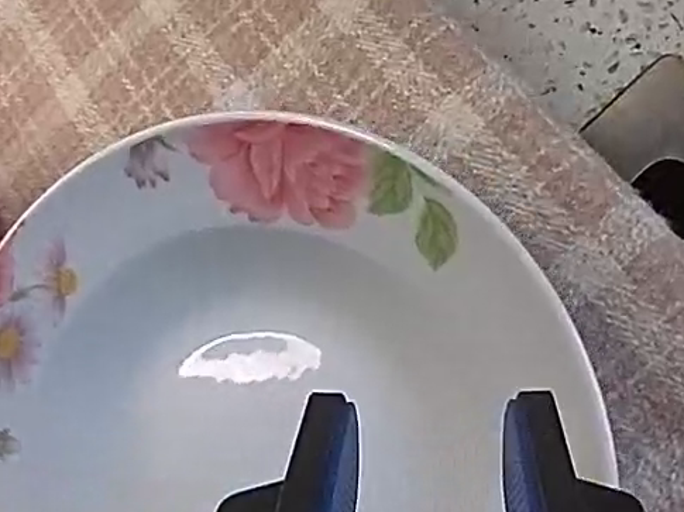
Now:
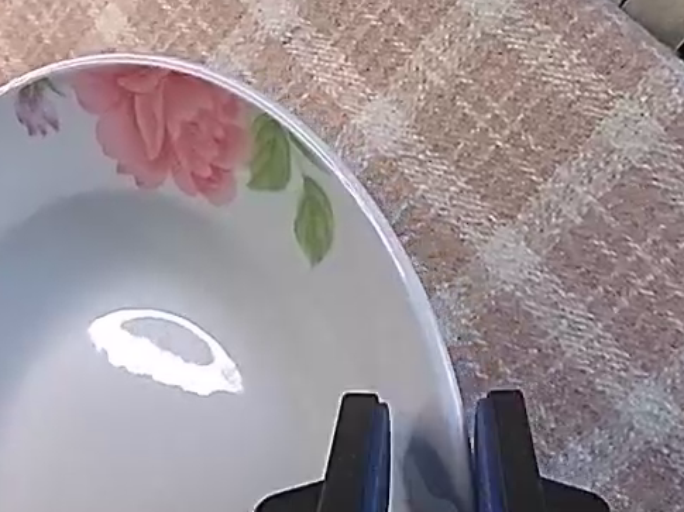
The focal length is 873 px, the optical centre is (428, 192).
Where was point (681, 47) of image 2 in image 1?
[639, 180]
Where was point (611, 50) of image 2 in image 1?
[575, 185]
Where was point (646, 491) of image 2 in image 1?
out of view
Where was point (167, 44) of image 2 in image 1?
[128, 126]
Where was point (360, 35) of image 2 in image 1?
hidden
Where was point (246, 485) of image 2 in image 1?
out of view
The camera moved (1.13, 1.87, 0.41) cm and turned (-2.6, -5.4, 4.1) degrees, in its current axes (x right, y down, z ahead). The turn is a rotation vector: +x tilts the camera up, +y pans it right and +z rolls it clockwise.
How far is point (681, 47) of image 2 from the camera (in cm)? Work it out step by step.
Match in image 1: (639, 180)
Lens distortion: too large to triangulate
Estimated depth ≈ 21.8 cm
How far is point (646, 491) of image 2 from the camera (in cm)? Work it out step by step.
Match in image 1: out of view, so can't triangulate
Estimated depth ≈ 17.7 cm
